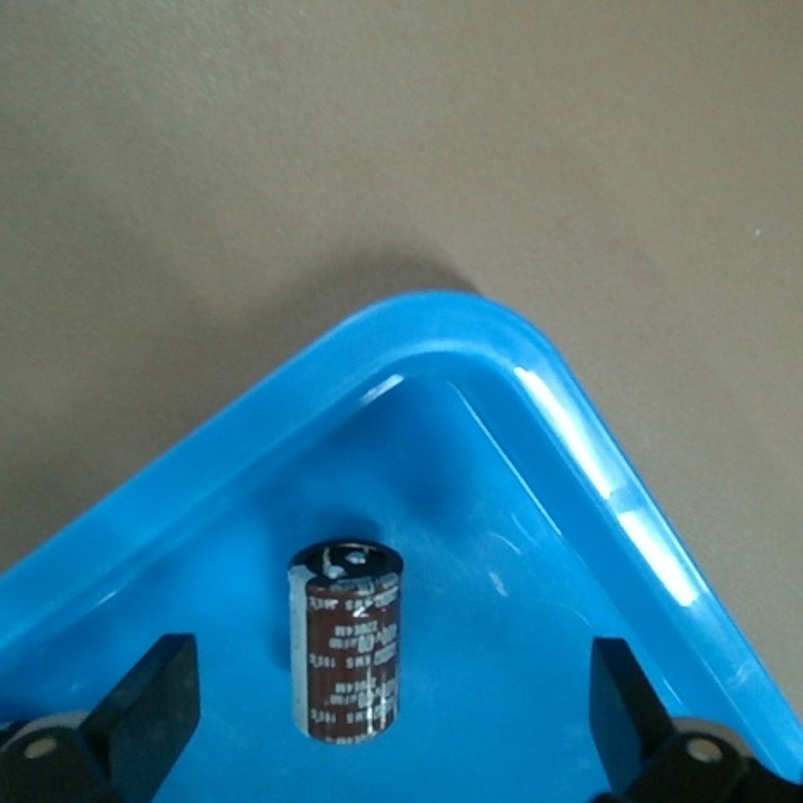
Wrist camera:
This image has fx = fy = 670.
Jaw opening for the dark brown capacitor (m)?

About 0.028m.

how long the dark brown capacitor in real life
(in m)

About 0.052m.

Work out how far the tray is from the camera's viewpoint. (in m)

About 0.162m.

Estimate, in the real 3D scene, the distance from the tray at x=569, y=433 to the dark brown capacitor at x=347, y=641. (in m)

About 0.076m.

